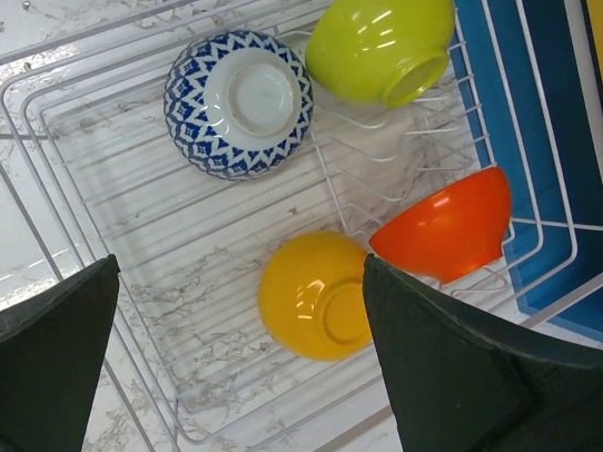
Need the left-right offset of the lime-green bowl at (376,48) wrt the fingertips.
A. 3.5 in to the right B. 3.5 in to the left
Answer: A. 3.5 in to the right
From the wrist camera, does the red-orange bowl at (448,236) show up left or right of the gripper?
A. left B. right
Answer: B. right
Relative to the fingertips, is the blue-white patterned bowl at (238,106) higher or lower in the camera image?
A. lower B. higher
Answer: B. higher
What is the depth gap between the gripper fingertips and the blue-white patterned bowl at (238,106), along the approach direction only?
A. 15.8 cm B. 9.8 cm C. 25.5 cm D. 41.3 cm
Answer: A. 15.8 cm
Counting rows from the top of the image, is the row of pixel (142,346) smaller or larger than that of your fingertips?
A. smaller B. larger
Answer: B. larger
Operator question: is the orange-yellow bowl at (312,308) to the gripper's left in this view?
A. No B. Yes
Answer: A. No
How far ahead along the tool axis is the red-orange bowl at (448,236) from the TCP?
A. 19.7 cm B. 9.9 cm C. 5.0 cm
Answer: B. 9.9 cm
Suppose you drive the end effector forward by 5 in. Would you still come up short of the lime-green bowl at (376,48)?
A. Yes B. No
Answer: A. Yes
